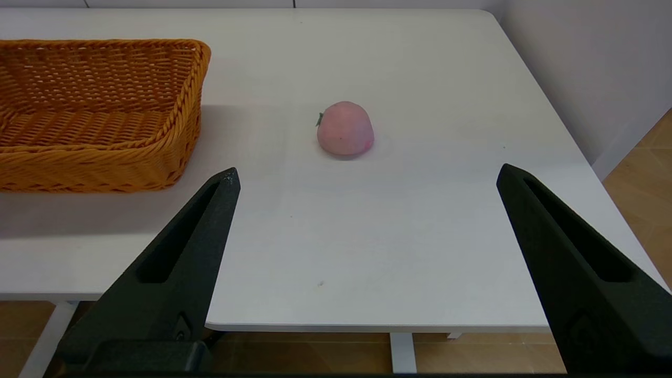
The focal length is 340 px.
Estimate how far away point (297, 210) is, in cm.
36.3
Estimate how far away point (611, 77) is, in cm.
40.8
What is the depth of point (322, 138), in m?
0.41
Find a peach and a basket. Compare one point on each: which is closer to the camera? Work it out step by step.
Peach: at (345, 128), depth ≈ 38.8 cm
Basket: at (105, 158), depth ≈ 30.7 cm
Comparison: 30.7 < 38.8
Answer: basket
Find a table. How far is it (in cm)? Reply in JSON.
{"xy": [367, 237], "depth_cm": 34.1}
